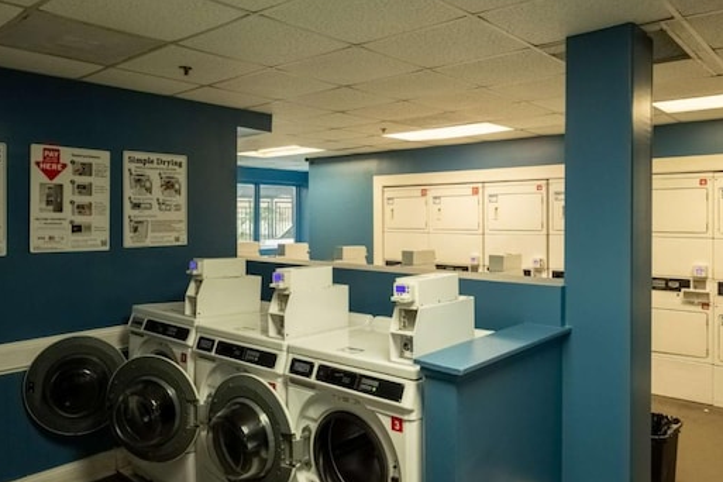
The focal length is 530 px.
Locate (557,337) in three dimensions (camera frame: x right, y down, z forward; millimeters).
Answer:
(862, 424, 2427)

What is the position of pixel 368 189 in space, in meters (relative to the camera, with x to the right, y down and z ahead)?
(0.09, -0.67, 6.89)

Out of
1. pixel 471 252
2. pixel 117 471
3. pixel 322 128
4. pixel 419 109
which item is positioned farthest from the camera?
pixel 471 252

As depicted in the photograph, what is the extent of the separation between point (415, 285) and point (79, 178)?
2225mm

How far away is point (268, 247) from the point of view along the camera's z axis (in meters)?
9.24

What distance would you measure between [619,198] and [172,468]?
2.57 m

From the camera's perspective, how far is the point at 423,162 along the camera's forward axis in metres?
6.41

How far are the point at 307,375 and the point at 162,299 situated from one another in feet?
5.84

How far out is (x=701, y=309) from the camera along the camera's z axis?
4678 millimetres

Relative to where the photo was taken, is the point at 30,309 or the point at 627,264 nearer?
the point at 627,264

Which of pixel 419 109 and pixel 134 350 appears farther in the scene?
pixel 419 109

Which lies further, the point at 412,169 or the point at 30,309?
the point at 412,169

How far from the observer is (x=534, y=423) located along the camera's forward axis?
234cm

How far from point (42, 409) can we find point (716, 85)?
4469mm

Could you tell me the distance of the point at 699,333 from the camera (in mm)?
4693

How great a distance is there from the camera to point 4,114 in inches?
110

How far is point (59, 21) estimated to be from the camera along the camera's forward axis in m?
2.15

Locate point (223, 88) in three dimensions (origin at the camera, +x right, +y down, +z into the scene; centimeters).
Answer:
(-88, -98, 332)

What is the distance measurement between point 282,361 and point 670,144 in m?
4.14

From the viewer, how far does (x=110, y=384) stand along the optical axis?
2895mm

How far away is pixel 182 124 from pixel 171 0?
175cm

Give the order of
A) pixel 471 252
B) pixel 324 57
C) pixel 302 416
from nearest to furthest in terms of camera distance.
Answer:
pixel 302 416
pixel 324 57
pixel 471 252

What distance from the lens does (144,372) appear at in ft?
9.12
